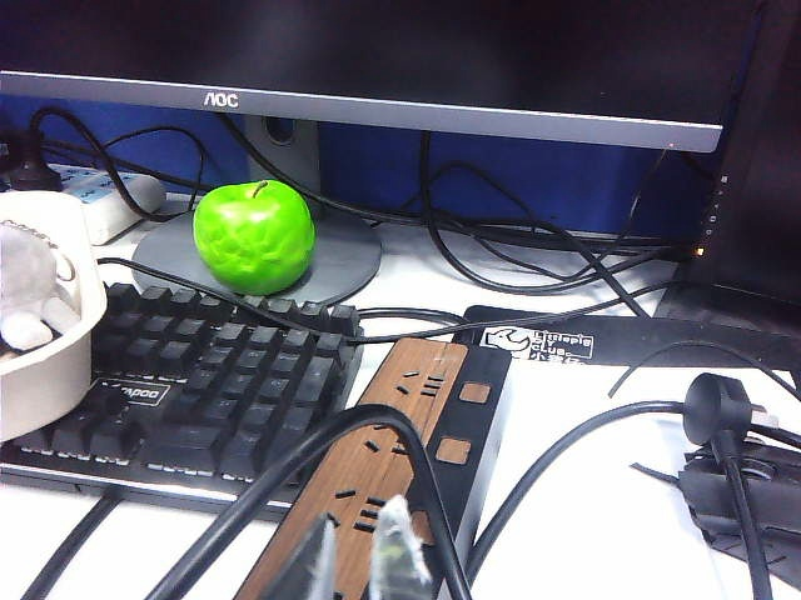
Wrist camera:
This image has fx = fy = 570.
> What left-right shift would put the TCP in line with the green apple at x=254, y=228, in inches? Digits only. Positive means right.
-3.7
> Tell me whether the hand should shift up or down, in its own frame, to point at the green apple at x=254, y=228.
down
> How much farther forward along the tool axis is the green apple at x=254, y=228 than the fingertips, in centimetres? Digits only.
27.1
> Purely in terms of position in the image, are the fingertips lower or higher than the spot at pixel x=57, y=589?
higher
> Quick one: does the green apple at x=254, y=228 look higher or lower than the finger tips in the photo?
higher
